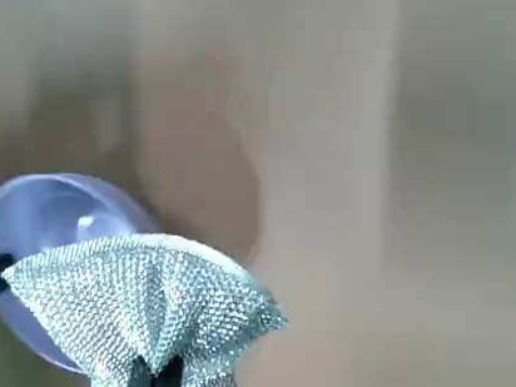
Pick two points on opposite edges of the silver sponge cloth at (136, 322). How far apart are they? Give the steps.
Real span ~ 7.4 cm
Endpoints: (22, 300), (251, 344)
Apparent span = sqrt((251 - 22)**2 + (344 - 300)**2) = 233 px
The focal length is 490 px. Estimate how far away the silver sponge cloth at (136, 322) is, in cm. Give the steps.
Depth = focal length * real span / apparent span = 490 * 7.4 / 233 = 15.6 cm
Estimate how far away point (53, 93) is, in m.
0.335
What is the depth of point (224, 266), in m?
0.143
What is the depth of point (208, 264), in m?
0.143
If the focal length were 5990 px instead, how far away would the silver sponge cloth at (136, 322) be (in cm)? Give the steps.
Depth = focal length * real span / apparent span = 5990 * 7.4 / 233 = 190.2 cm
